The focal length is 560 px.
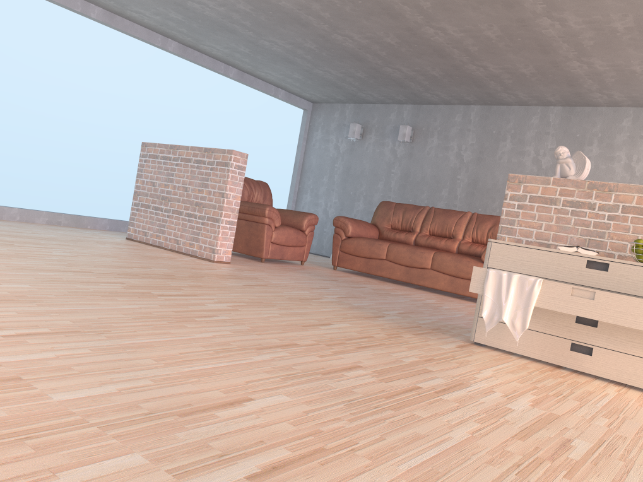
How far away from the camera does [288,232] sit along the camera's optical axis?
20.5 feet

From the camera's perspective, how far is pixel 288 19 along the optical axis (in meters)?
5.56

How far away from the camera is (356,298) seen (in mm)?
4356

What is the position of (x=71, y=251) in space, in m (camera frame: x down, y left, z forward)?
(0.08, 1.89, 4.23)

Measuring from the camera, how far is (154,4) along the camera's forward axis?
19.0 feet

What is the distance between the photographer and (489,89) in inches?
266

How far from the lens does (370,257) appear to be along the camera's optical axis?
6402 mm

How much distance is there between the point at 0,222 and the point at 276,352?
14.6 feet

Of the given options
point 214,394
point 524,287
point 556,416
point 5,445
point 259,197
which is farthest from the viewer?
point 259,197

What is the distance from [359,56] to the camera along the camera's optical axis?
20.9 feet

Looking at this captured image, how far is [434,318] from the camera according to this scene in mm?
4019

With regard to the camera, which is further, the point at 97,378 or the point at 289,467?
the point at 97,378

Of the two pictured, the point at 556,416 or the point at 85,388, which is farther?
the point at 556,416

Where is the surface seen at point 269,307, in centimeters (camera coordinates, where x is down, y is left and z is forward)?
(39, 30, 326)

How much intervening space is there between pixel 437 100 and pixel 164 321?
6212 millimetres

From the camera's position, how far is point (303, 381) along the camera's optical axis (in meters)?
1.90

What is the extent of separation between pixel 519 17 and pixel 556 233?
215 centimetres

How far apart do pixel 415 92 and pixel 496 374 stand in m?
5.63

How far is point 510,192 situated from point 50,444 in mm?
3103

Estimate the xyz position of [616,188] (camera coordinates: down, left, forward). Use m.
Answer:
(-0.30, -1.70, 3.22)

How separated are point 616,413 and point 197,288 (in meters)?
2.38

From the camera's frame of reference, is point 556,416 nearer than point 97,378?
No

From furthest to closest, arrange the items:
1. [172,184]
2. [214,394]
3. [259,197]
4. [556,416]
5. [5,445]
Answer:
[259,197] → [172,184] → [556,416] → [214,394] → [5,445]
